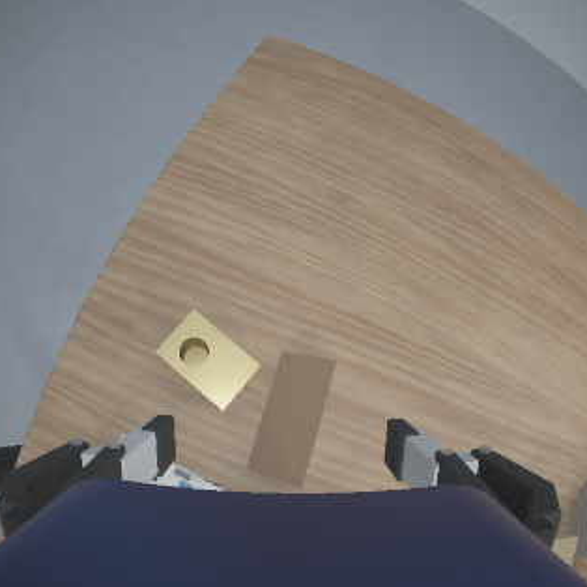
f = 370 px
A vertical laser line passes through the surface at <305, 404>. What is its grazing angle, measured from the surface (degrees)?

57

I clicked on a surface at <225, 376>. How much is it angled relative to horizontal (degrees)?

0

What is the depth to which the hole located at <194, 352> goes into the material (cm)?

5

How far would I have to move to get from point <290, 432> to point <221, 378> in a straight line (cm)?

9

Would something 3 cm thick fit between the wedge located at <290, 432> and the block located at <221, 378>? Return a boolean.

False

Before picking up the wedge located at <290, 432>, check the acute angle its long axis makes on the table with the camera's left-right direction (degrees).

74

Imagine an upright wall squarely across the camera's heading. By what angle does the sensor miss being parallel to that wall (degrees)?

68

